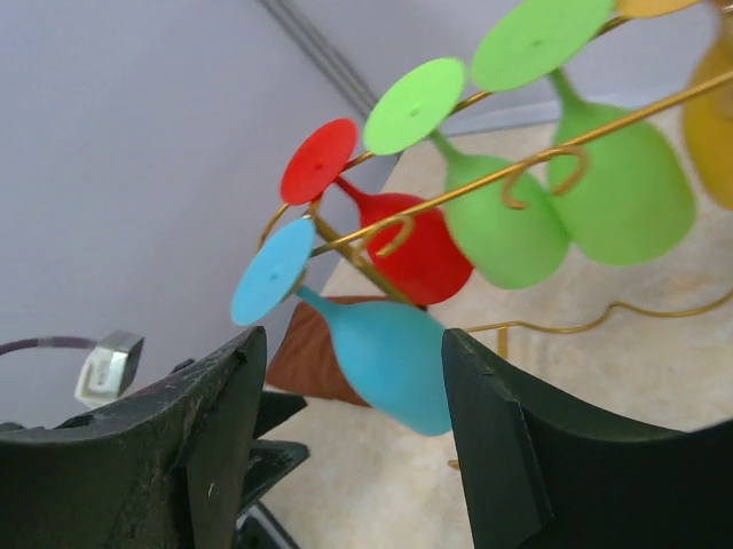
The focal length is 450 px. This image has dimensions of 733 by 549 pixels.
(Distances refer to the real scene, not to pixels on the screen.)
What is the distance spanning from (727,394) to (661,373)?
5.0 cm

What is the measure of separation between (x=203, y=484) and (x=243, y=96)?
79.6cm

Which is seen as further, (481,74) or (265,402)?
(265,402)

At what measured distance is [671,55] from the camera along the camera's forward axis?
1.806 ft

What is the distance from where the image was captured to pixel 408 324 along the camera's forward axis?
0.985 feet

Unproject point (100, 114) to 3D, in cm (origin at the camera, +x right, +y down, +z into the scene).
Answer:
(-38.9, -23.9, 64.8)

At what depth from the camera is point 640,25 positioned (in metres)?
0.539

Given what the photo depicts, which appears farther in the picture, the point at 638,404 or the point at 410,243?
the point at 638,404

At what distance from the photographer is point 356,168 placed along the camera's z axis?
36.82 inches

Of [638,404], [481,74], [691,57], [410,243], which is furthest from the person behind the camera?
[691,57]

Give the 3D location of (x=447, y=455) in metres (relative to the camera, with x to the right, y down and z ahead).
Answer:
(0.092, 0.202, 0.509)

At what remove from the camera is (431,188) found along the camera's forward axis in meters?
0.804

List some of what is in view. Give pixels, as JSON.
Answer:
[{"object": "hanging blue glass", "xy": [388, 349]}]

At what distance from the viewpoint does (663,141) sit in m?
0.265

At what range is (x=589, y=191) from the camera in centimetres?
27.5

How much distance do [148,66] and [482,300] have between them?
23.96 inches

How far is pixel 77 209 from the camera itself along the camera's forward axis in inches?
25.40

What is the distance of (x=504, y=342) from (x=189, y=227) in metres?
0.539
